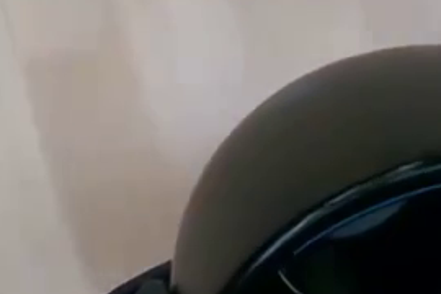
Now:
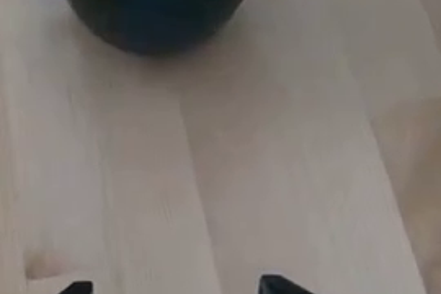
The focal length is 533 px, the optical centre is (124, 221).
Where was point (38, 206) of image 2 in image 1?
hidden
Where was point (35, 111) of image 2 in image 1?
[184, 101]
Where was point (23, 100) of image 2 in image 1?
[165, 86]
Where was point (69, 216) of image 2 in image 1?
hidden
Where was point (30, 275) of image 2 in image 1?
out of view
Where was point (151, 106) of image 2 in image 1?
hidden
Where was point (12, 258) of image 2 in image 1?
out of view
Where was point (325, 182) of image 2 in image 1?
out of view
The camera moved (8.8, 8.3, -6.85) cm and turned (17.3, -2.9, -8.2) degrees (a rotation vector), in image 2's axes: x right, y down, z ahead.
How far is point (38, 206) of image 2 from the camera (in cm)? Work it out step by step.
Same point in image 1: hidden, so can't triangulate
Estimated depth ≈ 27.8 cm
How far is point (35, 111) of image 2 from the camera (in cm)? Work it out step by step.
Same point in image 1: (184, 101)
Lens distortion: small
Corrected for the turn = (184, 101) rotated by (-17.3, 2.9, 8.2) degrees = (215, 275)
Parallax in x = 215 − 35 = 180 px
Pixels from centre = 215 − 124 = 91 px
Depth = (focal length × move right − pixels from centre × move ahead) / parallax = (533 × 8.8 − 91 × (-6.85)) / 180 = (4690.4 − (-623.35)) / 180 = 5313.75 / 180 = 29.5 cm
